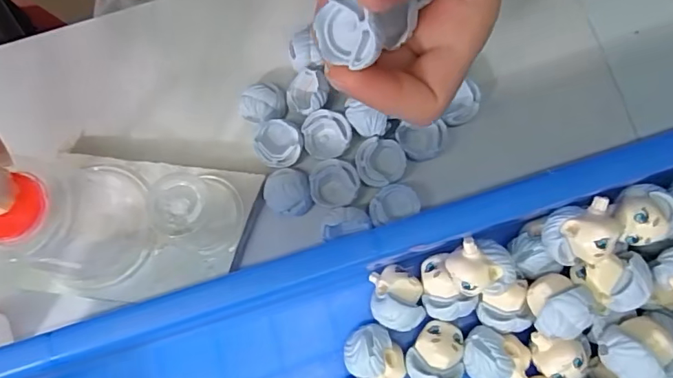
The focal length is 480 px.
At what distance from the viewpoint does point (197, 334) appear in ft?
0.752

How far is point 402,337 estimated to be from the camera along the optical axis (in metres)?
0.220

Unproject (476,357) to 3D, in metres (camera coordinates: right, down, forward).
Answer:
(0.059, 0.070, 0.203)

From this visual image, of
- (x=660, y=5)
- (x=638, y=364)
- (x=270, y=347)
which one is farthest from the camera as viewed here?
(x=660, y=5)

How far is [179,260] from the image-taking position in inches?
9.07

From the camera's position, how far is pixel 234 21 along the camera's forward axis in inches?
10.42

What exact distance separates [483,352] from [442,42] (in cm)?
12.6

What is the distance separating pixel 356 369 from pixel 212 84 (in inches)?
6.36

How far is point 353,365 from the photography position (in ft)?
0.683

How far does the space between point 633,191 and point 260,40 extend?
0.191 metres

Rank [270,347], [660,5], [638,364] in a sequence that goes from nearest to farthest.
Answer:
[638,364]
[270,347]
[660,5]

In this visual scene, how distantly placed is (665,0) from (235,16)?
0.229m

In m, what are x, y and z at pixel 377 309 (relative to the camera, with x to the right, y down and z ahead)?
(0.018, 0.052, 0.210)

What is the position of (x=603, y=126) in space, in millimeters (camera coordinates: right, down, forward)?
(131, -31, 238)

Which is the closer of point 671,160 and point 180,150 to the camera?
point 671,160

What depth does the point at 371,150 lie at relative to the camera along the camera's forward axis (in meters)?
0.233

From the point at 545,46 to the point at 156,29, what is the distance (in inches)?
8.21

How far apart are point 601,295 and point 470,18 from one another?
12.0cm

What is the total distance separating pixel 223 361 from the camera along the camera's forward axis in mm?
227

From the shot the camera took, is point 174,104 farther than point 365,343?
Yes

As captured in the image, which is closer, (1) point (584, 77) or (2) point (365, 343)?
(2) point (365, 343)

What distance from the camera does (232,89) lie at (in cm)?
25.8

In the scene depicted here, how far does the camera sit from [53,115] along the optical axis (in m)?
0.257
